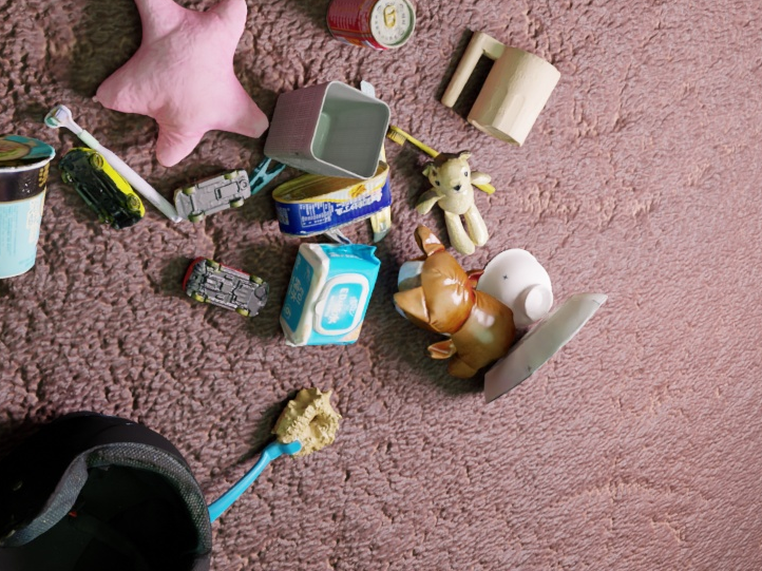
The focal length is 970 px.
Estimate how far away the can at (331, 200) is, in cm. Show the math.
Edges: (277, 218), (391, 199)
Real span: about 13.7 cm
Apparent span = sqrt((391 - 277)^2 + (218 - 199)^2) = 116 px
Distance = focal length * real span / apparent span = 970 * 13.7 / 116 = 114.6 cm
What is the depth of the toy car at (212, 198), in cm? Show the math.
Edges: (175, 209), (250, 183)
Real span: about 8.8 cm
Apparent span = sqrt((250 - 175)^2 + (209 - 183)^2) = 79 px
Distance = focal length * real span / apparent span = 970 * 8.8 / 79 = 108.1 cm
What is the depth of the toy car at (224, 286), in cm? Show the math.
Edges: (185, 273), (266, 300)
Real span: about 9.9 cm
Apparent span = sqrt((266 - 185)^2 + (300 - 273)^2) = 85 px
Distance = focal length * real span / apparent span = 970 * 9.9 / 85 = 113.0 cm
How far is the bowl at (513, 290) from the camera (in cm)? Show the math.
Edges: (492, 259), (547, 315)
Real span: about 10.9 cm
Apparent span = sqrt((547 - 492)^2 + (315 - 259)^2) = 78 px
Distance = focal length * real span / apparent span = 970 * 10.9 / 78 = 135.6 cm
